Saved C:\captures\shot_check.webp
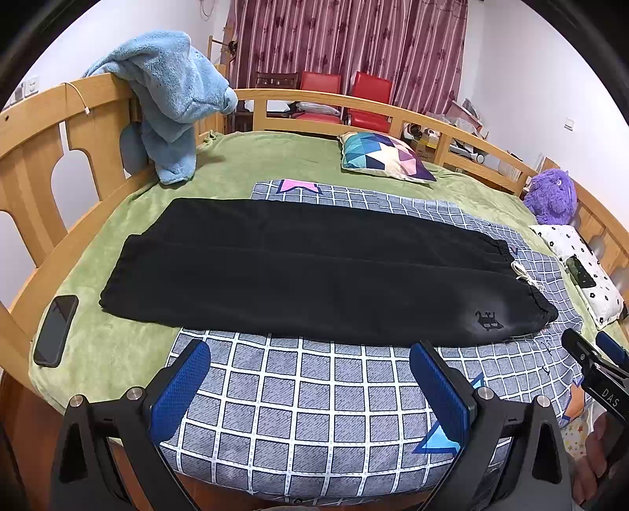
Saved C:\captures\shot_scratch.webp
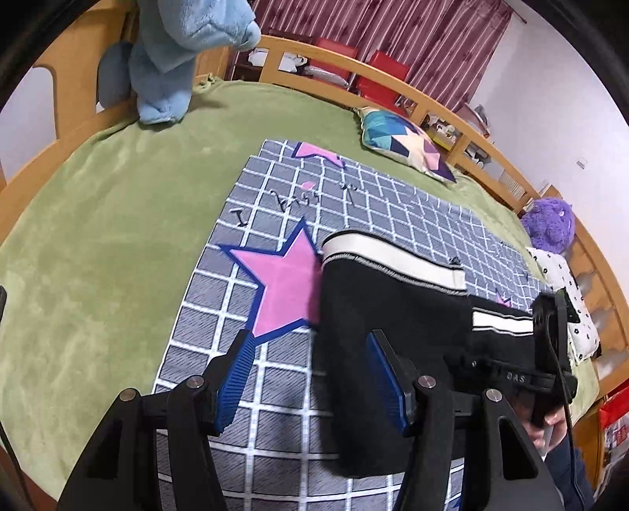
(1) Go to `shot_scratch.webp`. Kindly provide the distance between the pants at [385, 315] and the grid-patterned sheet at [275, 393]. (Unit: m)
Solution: 0.132m
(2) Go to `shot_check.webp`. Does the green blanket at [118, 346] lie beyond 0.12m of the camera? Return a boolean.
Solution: True
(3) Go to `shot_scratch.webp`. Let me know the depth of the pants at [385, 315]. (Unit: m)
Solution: 0.236m
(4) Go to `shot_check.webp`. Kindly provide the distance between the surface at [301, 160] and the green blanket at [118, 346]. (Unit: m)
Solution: 0.806m
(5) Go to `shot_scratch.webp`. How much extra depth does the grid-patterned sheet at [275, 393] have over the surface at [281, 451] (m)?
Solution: 0.029m
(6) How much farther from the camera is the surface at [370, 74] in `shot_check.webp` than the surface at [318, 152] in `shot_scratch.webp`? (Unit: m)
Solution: 1.193m
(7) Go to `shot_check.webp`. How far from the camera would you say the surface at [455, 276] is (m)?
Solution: 0.410m
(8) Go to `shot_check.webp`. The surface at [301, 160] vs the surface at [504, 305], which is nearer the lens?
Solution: The surface at [504, 305]
